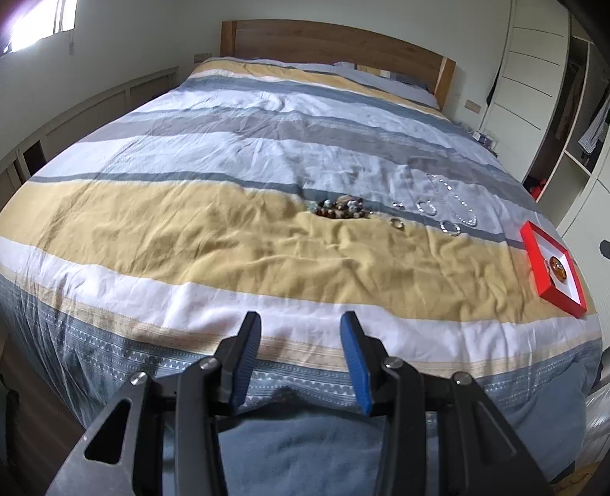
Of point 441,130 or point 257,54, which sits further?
point 257,54

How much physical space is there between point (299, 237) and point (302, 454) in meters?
0.231

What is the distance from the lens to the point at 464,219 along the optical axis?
393 millimetres

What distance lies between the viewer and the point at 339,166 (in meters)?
0.429

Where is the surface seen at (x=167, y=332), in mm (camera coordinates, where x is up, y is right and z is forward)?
(-74, -122, 179)

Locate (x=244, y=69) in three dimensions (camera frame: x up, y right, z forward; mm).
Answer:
(1099, -367, 1150)

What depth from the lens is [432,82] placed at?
4.597ft

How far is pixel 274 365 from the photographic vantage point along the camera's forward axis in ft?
0.593

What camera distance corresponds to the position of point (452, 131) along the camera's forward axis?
0.947 meters

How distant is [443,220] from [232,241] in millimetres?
353

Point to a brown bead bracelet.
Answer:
[342,208]

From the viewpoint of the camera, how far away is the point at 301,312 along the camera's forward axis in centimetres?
22.1

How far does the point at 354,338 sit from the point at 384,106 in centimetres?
120.8

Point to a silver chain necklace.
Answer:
[457,198]

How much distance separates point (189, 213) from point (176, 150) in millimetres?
225

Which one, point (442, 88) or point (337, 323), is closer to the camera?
point (337, 323)

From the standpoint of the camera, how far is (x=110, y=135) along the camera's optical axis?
0.473 m

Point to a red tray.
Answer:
(538, 261)

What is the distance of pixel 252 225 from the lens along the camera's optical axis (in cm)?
29.0
